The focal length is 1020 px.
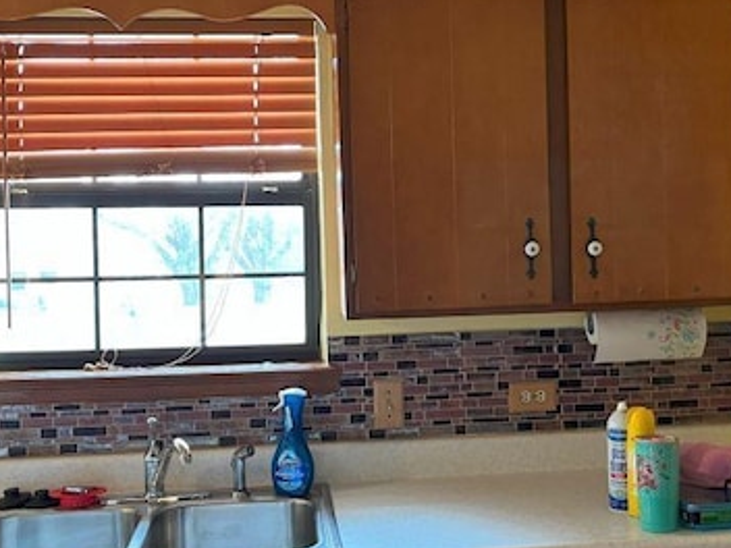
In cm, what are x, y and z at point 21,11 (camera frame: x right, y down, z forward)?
(-73, -56, 217)

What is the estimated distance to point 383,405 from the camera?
8.22 ft

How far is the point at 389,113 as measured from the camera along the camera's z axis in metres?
2.23

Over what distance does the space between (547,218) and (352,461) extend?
76 cm

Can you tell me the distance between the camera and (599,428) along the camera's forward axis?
2.55 meters

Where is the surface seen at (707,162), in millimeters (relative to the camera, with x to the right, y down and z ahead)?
(772, -251, 2280)

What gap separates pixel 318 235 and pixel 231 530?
29.1 inches

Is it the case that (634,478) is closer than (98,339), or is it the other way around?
(634,478)

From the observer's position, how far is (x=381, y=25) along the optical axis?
223 centimetres

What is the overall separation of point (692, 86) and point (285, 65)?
962 millimetres

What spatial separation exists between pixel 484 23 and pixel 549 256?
54cm

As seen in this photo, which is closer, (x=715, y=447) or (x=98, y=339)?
(x=715, y=447)

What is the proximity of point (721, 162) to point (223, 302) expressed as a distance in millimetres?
1242

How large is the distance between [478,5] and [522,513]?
1108mm

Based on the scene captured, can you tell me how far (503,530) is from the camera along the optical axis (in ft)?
6.78

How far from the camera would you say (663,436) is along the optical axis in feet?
6.83

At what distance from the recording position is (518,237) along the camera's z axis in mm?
2268

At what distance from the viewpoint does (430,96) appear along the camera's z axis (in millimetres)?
2239

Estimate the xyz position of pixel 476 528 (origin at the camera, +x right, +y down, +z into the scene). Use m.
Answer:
(0.23, 0.52, 2.09)

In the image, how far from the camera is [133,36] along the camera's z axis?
2.45 meters
